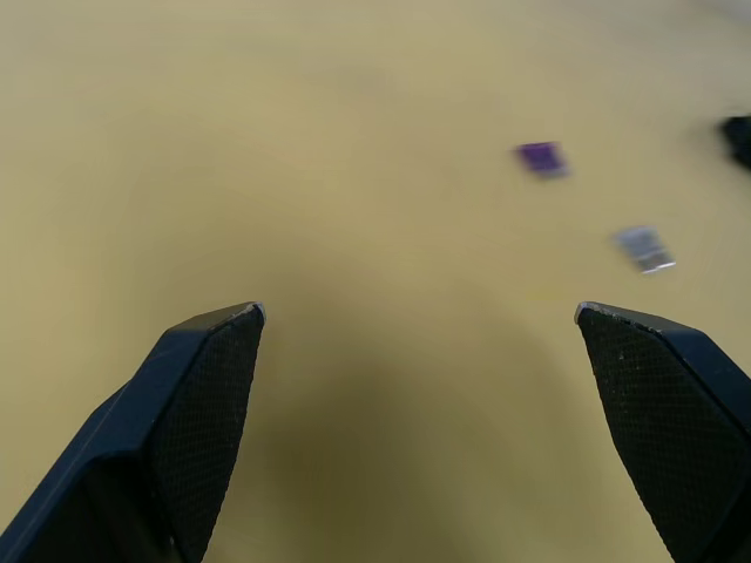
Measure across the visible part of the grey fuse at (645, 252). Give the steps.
Actual span ≈ 1.9 cm
Edge pixels: (630, 227), (657, 270)
Span in pixels = √((657 − 630)² + (270 − 227)²) = 51 px
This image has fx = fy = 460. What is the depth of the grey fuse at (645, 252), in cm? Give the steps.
Distance from the camera = focal length × actual span / span in pixels = 460 × 1.9 / 51 = 17.1 cm
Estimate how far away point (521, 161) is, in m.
0.184
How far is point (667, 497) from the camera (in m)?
0.070
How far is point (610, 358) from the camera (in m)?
0.090
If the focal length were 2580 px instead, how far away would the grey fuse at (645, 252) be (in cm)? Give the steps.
Distance from the camera = focal length × actual span / span in pixels = 2580 × 1.9 / 51 = 96.1 cm
